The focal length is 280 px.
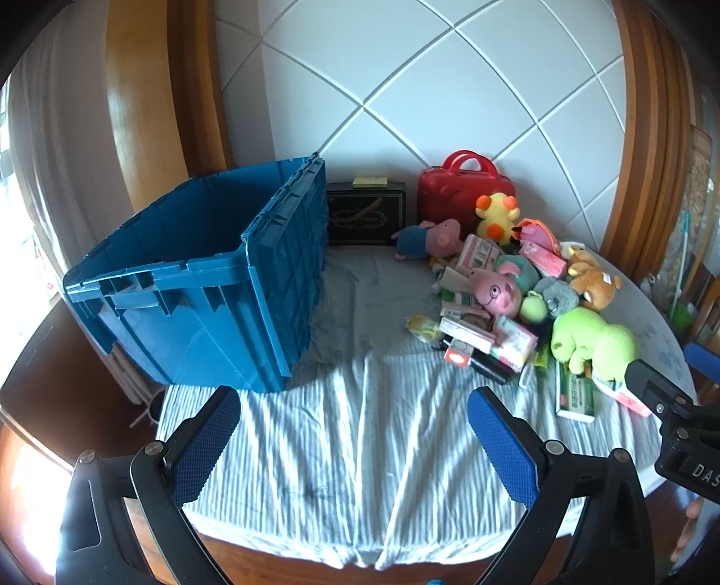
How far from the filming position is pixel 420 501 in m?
0.305

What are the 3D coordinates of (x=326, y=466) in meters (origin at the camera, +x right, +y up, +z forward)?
(-0.042, -0.232, 0.357)

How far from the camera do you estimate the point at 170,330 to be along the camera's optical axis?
346mm

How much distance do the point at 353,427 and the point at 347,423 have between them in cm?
1.3

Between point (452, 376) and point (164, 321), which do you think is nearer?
point (164, 321)

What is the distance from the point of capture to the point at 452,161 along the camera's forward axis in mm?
702

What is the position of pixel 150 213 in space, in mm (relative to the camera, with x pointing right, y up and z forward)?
(-479, 222, 491)

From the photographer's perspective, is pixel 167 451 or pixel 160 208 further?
pixel 160 208

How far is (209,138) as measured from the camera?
0.640 metres

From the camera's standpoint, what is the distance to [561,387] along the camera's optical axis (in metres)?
0.386

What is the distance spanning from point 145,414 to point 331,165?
5.065 feet

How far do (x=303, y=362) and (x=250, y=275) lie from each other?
0.285 meters

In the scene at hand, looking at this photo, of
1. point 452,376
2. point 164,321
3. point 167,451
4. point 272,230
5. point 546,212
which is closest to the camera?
point 167,451

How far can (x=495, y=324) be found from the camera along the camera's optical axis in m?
0.463

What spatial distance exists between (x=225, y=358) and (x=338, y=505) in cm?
27.2

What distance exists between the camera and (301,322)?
1.329ft

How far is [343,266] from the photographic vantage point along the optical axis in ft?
2.494

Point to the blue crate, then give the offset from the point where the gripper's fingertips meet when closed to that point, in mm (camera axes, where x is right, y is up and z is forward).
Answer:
(216, 288), offset (-152, 56, 148)
